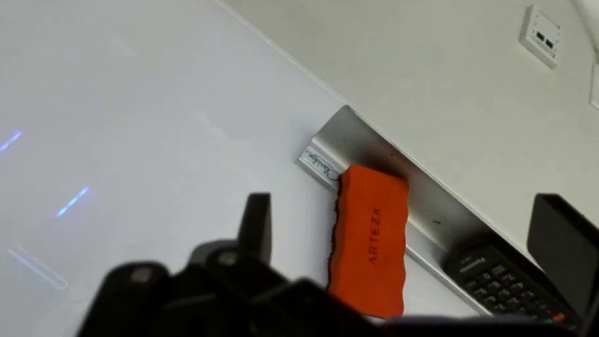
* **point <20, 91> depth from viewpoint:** 33.4 cm
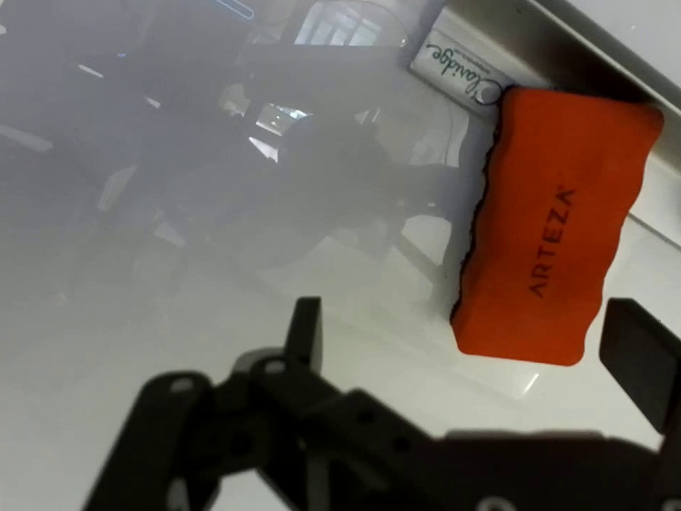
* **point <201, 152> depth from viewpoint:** 21.6 cm
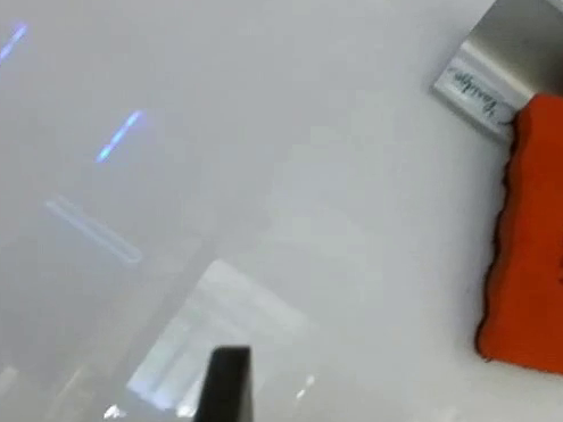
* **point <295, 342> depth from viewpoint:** 33.6 cm
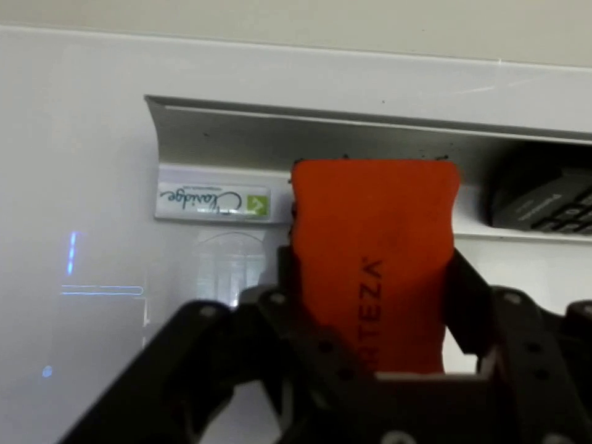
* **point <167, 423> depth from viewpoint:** 8.2 cm
